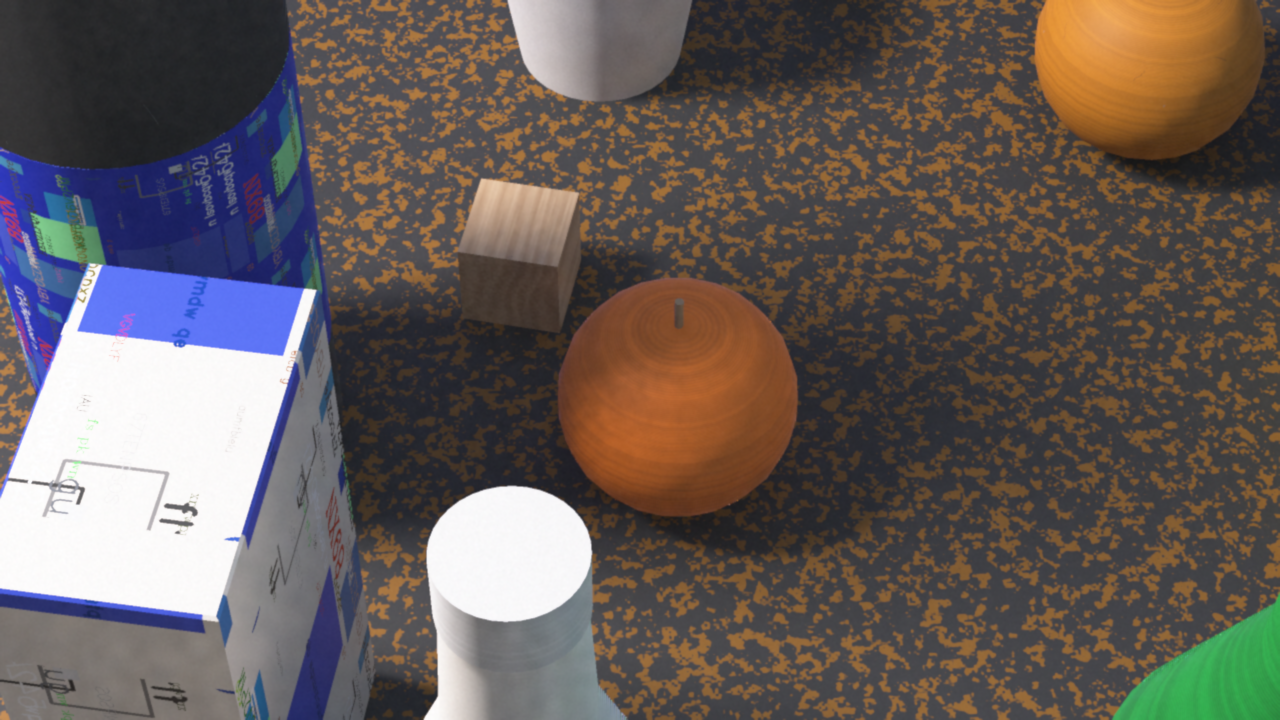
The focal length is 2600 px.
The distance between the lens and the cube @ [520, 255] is 788 mm.
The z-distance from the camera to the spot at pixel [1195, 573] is 752 mm.
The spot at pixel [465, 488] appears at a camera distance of 771 mm.
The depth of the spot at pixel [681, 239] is 834 mm.
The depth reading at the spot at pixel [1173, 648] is 735 mm.
